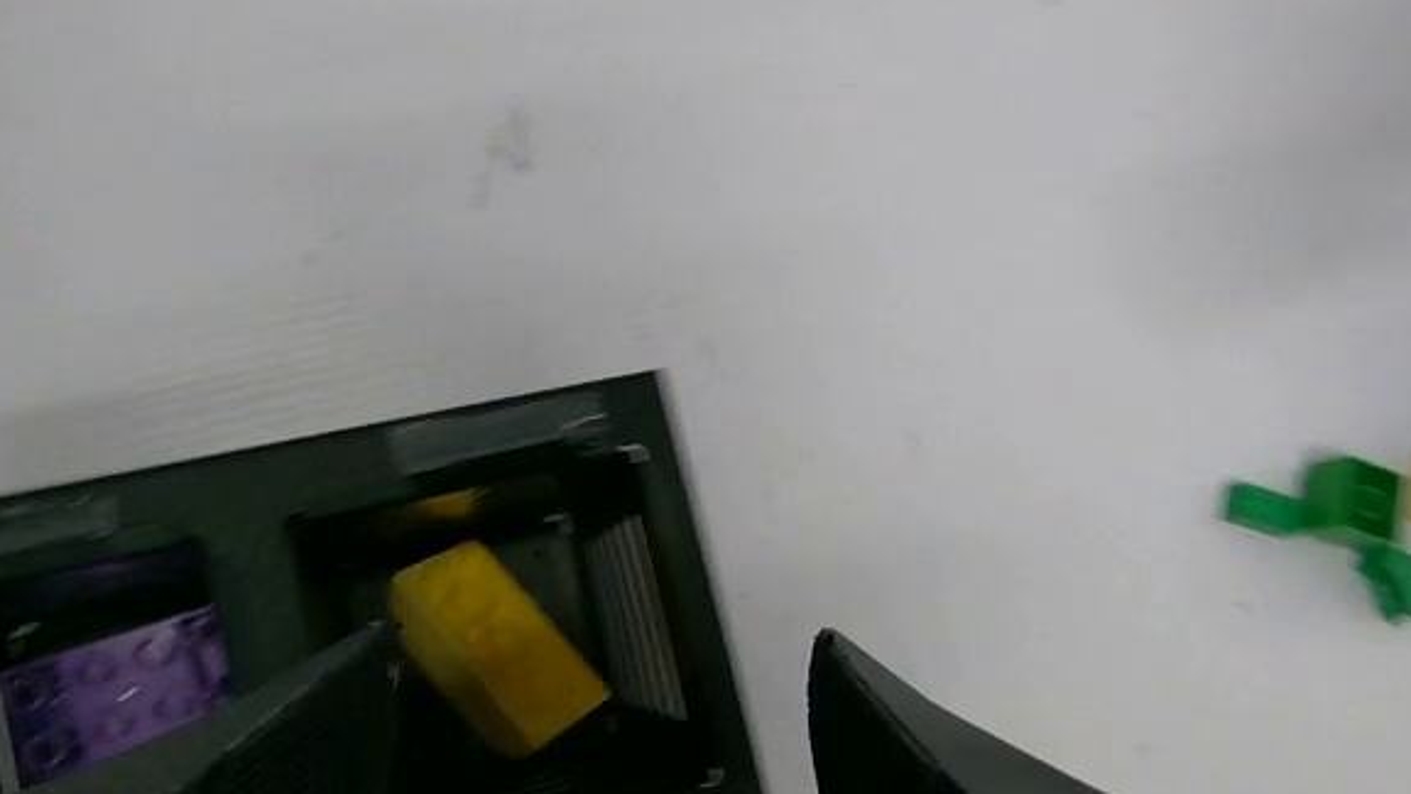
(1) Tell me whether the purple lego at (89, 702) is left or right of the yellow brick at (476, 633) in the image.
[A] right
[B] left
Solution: B
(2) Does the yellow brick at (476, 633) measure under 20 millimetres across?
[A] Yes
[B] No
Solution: B
